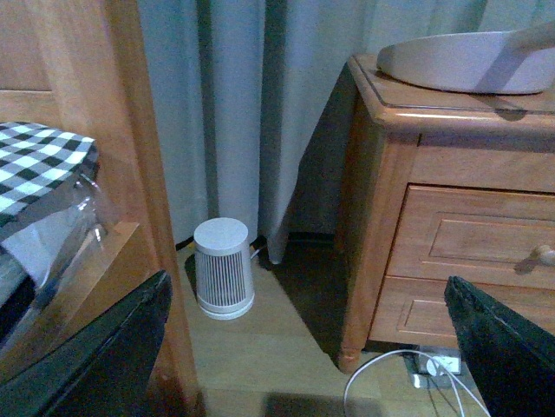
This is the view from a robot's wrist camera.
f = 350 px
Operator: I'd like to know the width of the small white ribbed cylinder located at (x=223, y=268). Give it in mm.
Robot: 120
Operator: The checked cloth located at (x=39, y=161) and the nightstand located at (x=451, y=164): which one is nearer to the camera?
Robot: checked cloth
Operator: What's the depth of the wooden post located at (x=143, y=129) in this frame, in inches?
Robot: 13.1
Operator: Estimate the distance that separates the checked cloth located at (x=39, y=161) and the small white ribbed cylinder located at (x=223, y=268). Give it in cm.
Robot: 49.3
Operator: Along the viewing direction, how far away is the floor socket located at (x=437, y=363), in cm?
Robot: 65.0
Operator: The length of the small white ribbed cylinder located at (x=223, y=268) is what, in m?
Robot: 0.228
